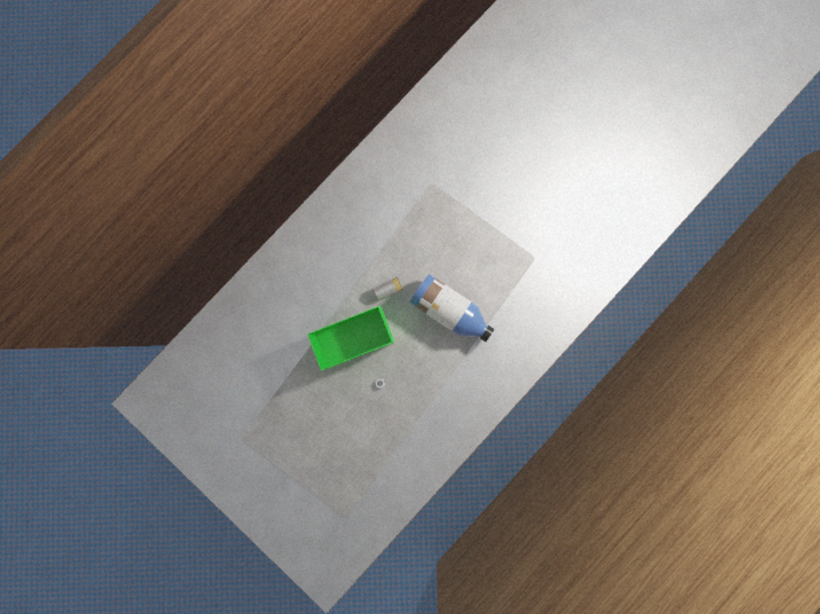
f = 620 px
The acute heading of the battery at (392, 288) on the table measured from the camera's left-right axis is 26 deg.
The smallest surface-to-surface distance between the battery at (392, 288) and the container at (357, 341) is 1.3 cm.
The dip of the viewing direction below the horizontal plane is 86 deg.
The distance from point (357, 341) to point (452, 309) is 19.6 cm.
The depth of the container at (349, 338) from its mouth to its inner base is 6.7 cm.
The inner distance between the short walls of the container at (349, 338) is 13.3 cm.
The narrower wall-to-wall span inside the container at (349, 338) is 6.7 cm.
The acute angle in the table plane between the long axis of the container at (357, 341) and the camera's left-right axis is 21 deg.
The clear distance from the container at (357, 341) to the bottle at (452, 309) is 5.4 cm.
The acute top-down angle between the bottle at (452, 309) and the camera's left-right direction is 34 deg.
